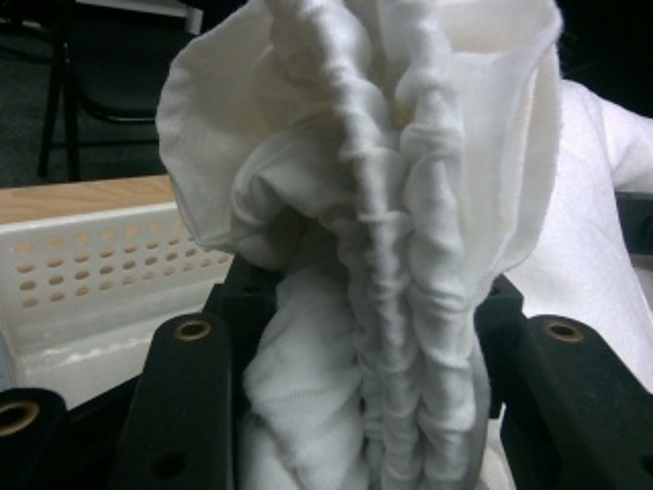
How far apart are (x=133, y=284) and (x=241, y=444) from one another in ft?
0.886

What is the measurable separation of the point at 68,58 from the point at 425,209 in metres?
0.956

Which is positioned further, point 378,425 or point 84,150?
point 84,150

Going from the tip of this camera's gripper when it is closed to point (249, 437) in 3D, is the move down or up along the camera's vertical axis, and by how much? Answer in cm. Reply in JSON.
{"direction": "down", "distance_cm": 2.2}

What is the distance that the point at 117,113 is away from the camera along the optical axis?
2.664 ft

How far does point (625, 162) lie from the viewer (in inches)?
6.86

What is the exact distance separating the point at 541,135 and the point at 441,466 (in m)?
0.052

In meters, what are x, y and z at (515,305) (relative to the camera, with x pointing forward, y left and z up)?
(0.073, -0.031, -0.010)

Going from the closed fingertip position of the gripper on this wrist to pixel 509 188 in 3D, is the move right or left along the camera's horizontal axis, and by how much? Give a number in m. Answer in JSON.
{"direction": "right", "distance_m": 0.020}

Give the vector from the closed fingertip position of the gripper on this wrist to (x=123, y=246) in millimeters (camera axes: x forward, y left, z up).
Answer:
(166, 136, 7)

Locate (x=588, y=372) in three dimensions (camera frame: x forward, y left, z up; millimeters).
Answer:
(62, -36, -18)

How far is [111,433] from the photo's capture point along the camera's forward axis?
0.064m

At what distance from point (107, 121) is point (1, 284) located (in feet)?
2.200

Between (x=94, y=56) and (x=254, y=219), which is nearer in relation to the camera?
(x=254, y=219)

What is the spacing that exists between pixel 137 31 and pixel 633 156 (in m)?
1.145

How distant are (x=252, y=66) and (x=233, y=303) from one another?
42 mm

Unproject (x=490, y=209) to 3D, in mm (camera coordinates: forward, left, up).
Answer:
(63, -23, 5)

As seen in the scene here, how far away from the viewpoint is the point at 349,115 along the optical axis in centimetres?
6.0

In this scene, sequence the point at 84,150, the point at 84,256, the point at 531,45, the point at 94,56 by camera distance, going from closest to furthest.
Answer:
the point at 531,45, the point at 84,256, the point at 94,56, the point at 84,150

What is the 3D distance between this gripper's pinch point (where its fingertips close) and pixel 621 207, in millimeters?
123

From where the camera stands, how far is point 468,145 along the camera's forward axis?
61 millimetres

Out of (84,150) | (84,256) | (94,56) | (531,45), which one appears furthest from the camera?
(84,150)

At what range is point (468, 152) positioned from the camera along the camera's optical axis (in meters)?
0.061

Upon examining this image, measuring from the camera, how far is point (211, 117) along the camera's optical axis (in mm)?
84

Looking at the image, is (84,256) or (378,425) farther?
(84,256)

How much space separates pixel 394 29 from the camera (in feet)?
0.202

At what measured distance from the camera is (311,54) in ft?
0.216
